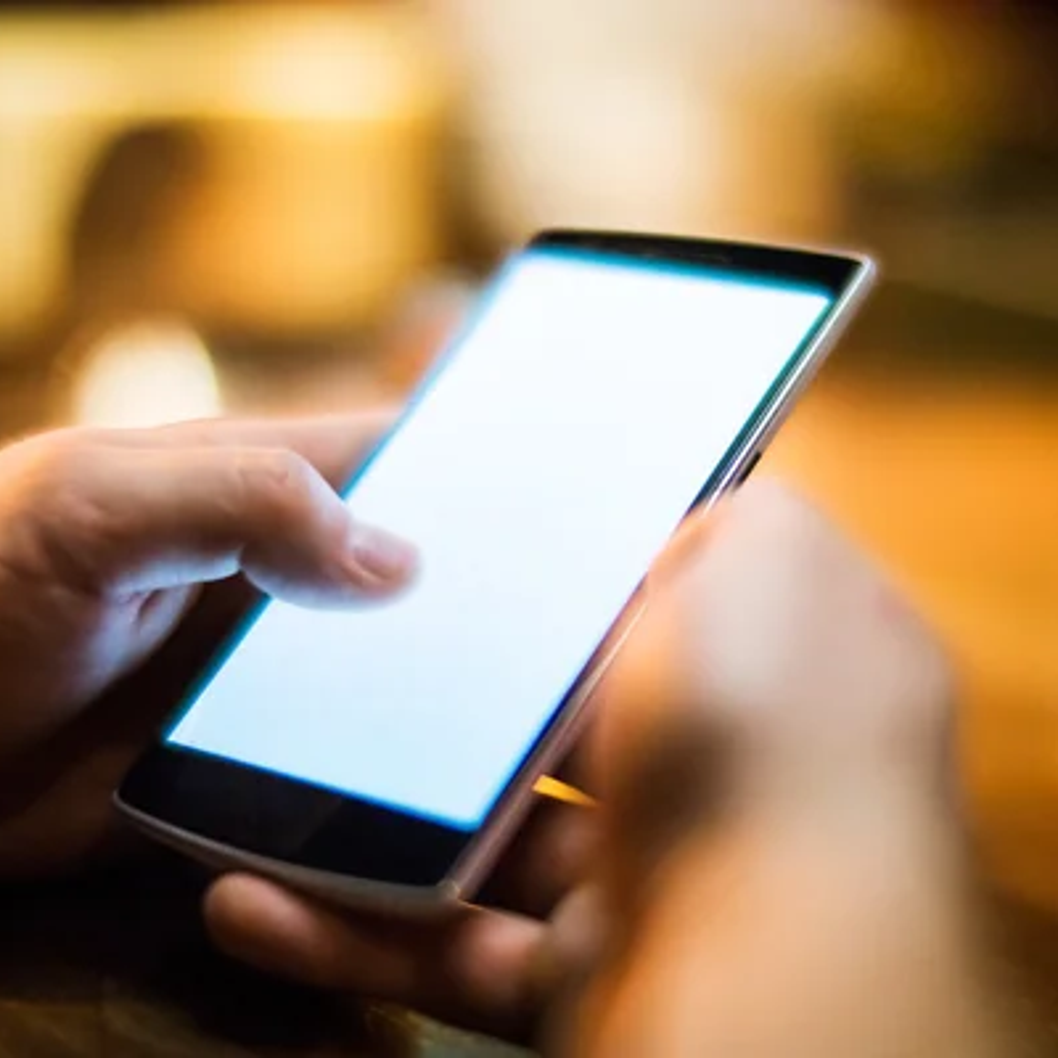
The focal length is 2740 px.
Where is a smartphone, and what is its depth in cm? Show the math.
Pixel: (498, 567)
Endpoints: (244, 868), (752, 249)
Size in pixels = sqrt((752 - 244)^2 + (868 - 249)^2) = 801 px
Physical size ≈ 13.0 cm
Depth = focal length * physical size / size in pixels = 2740 * 13.0 / 801 = 44.5 cm
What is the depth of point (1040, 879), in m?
0.460
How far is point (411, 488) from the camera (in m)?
0.469
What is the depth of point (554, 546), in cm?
44.3
